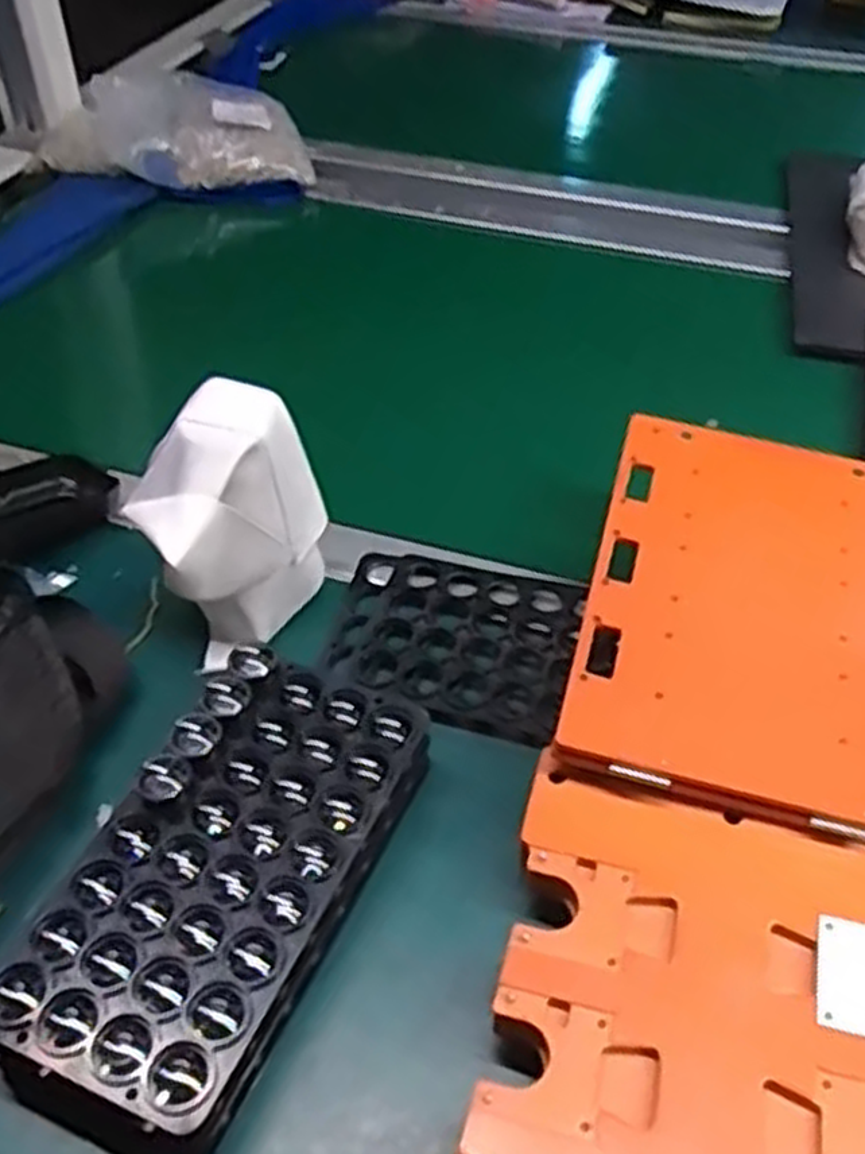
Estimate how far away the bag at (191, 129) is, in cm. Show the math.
Endpoints: (40, 138), (314, 183)
Actual size ~ 26.2 cm
Apparent size = sqrt((314 - 40)**2 + (183 - 138)**2) = 278 px
Focal length ~ 1020 px
Depth = focal length * actual size / apparent size = 1020 * 26.2 / 278 = 96.1 cm
